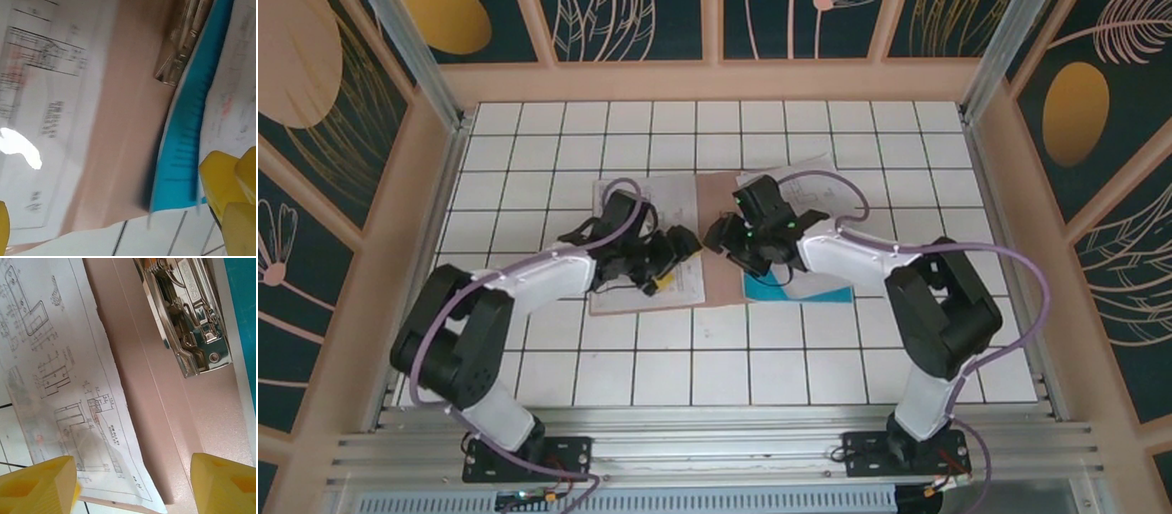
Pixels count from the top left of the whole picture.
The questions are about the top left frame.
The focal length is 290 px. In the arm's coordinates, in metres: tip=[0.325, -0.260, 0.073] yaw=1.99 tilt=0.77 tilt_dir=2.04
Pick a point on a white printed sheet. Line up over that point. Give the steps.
White printed sheet: pixel (26, 67)
Where the gripper would land: (24, 146)
Error right in the picture ≈ 0.006 m
Error up in the picture ≈ 0.037 m
Picture right, in the arm's axes = (cos(yaw), sin(yaw)) = (cos(1.99), sin(1.99)) = (-0.407, 0.913)
Picture up, in the arm's axes = (-sin(yaw), cos(yaw)) = (-0.913, -0.407)
Move = error right × picture right + error up × picture up = 0.006 × (-0.407, 0.913) + 0.037 × (-0.913, -0.407) = (-0.036, -0.010) m
Goal = tip + move = (0.325, -0.260) + (-0.036, -0.010) = (0.289, -0.270) m
Distance to move = √((-0.036)² + (-0.010)²) = 0.037 m
Lined up to begin with (within 0.02 m)? 0.037 ≥ 0.02, so no
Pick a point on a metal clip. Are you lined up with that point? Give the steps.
Metal clip: pixel (192, 17)
Where the gripper would land: (24, 146)
Error right in the picture ≈ 0.124 m
Error up in the picture ≈ 0.050 m
Picture right, in the arm's axes = (cos(yaw), sin(yaw)) = (cos(1.99), sin(1.99)) = (-0.407, 0.913)
Picture up, in the arm's axes = (-sin(yaw), cos(yaw)) = (-0.913, -0.407)
Move = error right × picture right + error up × picture up = 0.124 × (-0.407, 0.913) + 0.050 × (-0.913, -0.407) = (-0.096, 0.093) m
Goal = tip + move = (0.325, -0.260) + (-0.096, 0.093) = (0.229, -0.167) m
Distance to move = √((-0.096)² + 0.093²) = 0.134 m
Lined up (within 0.02 m)? 0.134 ≥ 0.02, so no
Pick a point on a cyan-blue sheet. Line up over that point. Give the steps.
Cyan-blue sheet: pixel (188, 132)
Where the gripper would land: (24, 146)
Error right in the picture ≈ 0.134 m
Error up in the picture ≈ -0.040 m (as if seen from straight overhead; perspective puts the point's pixel above the landing spot)
Picture right, in the arm's axes = (cos(yaw), sin(yaw)) = (cos(1.99), sin(1.99)) = (-0.407, 0.913)
Picture up, in the arm's axes = (-sin(yaw), cos(yaw)) = (-0.913, -0.407)
Move = error right × picture right + error up × picture up = 0.134 × (-0.407, 0.913) + (-0.040) × (-0.913, -0.407) = (-0.018, 0.139) m
Goal = tip + move = (0.325, -0.260) + (-0.018, 0.139) = (0.307, -0.121) m
Distance to move = √((-0.018)² + 0.139²) = 0.140 m
Lined up to begin with (within 0.02 m)? 0.140 ≥ 0.02, so no
